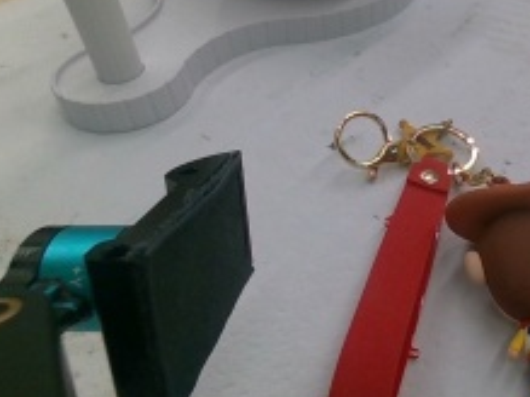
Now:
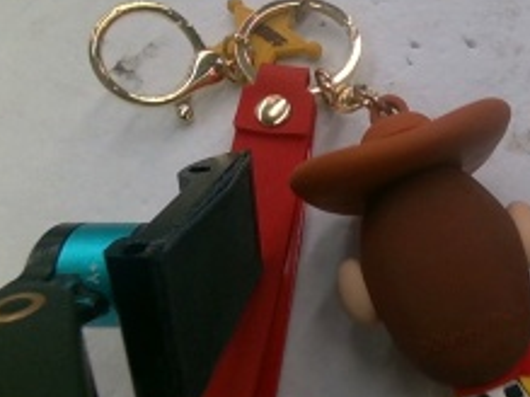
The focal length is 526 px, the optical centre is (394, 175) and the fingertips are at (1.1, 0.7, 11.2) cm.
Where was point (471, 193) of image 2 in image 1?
out of view
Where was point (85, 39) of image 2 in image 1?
[315, 127]
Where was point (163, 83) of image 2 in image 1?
[363, 156]
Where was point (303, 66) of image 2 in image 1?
[443, 161]
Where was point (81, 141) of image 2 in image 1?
[309, 180]
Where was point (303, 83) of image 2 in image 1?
[445, 168]
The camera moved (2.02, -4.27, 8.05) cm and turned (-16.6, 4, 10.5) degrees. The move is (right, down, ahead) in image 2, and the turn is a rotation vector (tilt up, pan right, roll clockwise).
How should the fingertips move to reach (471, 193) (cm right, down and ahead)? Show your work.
In image 1: out of view, so can't triangulate
Depth: about 8.5 cm
Right of the camera = (x - centre x) * depth / focal length = (471 - 394) * 8.5 / 526 = 1.2 cm
Down from the camera = (y - centre y) * depth / focal length = (193 - 175) * 8.5 / 526 = 0.3 cm
From the fingertips = (right, down, depth) - fingertips = (1.2, 0.3, 8.5) - (1.1, 0.7, 11.2) = (0.1, -0.4, -2.7) cm
Between the fingers? maybe
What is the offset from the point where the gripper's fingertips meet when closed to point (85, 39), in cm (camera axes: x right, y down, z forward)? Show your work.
In image 1: (315, 127)
Lens distortion: small
Corrected for the turn = (315, 127) rotated by (16.6, -4, -10.5) degrees = (247, -16)
Parallax in x = 247 - 85 = 162 px
Pixels from centre = 247 - 394 = -147 px
Depth = (focal length * move right - pixels from centre * move ahead) / parallax = (526 * 2.02 - (-147) * 8.05) / 162 = (1062.52 - (-1183.35)) / 162 = 2245.87 / 162 = 13.9 cm
Right of the camera = (x - centre x) * depth / focal length = (85 - 394) * 13.9 / 526 = -8.2 cm
Down from the camera = (y - centre y) * depth / focal length = (39 - 175) * 13.9 / 526 = -3.6 cm
From the fingertips = (right, down, depth) - fingertips = (-8.2, -3.6, 13.9) - (1.1, 0.7, 11.2) = (-9.3, -4.3, 2.7) cm
Between the fingers? no
